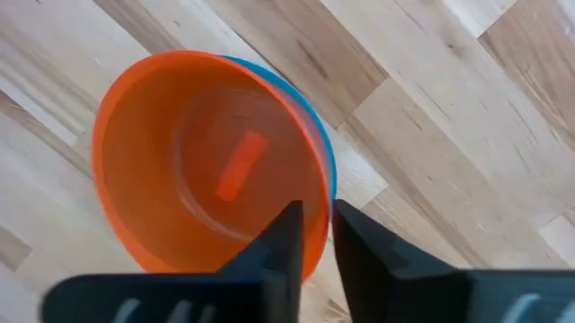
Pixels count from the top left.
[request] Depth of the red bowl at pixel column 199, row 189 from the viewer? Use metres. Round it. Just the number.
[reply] 0.14
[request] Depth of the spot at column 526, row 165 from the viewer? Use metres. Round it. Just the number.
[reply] 0.17
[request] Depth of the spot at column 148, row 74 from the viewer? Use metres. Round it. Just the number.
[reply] 0.11
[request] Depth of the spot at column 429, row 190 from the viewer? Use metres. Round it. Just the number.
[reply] 0.18
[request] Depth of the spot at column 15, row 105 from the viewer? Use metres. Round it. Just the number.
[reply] 0.19
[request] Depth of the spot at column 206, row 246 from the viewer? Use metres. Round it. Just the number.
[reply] 0.14
